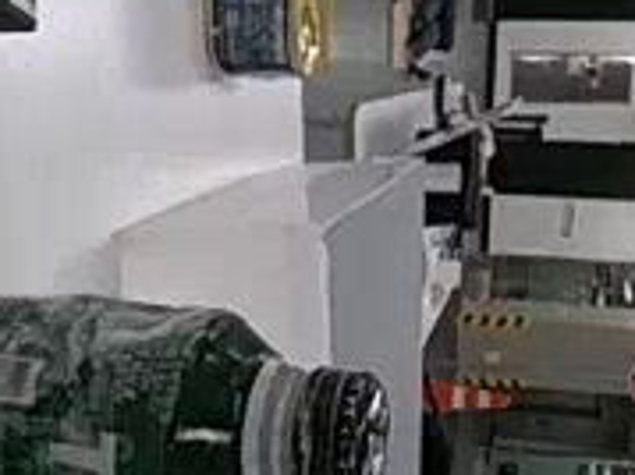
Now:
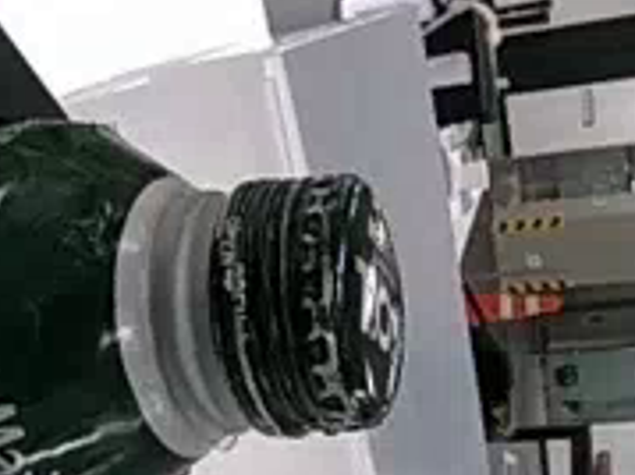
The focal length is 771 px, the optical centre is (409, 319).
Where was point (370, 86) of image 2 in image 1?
[377, 214]
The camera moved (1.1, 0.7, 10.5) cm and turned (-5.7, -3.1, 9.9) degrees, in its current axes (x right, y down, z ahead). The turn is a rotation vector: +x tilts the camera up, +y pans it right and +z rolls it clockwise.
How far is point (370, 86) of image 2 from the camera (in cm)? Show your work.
In image 1: (377, 214)
Lens distortion: small
With the camera's turn undone = (377, 214) rotated by (5.7, 3.1, -9.9) degrees = (394, 139)
Parallax in y = 139 - 86 = 53 px
Pixels from centre = 139 - 319 = -180 px
Depth = (focal length * move down - pixels from centre * move ahead) / parallax = (771 * 0.7 - (-180) * 10.5) / 53 = (539.7 - (-1890)) / 53 = 2429.7 / 53 = 45.8 cm
